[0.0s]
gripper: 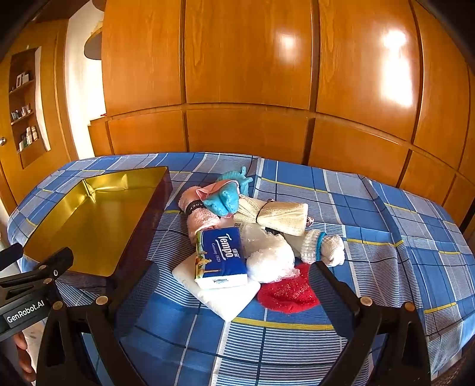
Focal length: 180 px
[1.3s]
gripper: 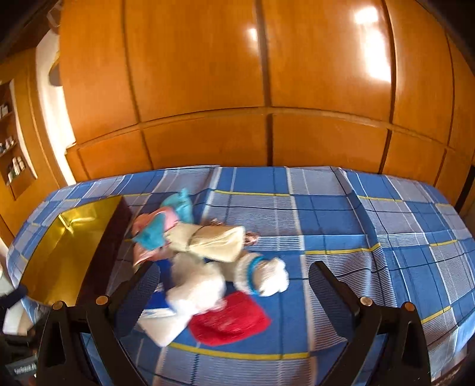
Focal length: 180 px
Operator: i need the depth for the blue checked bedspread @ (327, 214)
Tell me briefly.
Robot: Depth: 33 centimetres.
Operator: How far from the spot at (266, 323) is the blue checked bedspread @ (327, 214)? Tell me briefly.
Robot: Around 24 centimetres, point to point.
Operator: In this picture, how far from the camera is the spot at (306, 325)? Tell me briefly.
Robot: Looks like 17 centimetres.
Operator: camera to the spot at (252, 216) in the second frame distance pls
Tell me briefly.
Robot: I'd estimate 34 centimetres.
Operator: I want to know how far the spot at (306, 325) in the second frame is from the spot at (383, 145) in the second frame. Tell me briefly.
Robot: It comes to 54 centimetres.
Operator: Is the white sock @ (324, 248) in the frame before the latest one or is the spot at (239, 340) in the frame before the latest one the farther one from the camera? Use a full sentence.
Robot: That would be the white sock @ (324, 248) in the frame before the latest one.
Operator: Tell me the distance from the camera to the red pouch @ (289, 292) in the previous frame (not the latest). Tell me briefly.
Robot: I'd say 18 centimetres.
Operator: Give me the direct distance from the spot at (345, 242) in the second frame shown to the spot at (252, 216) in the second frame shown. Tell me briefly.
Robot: Roughly 18 centimetres.
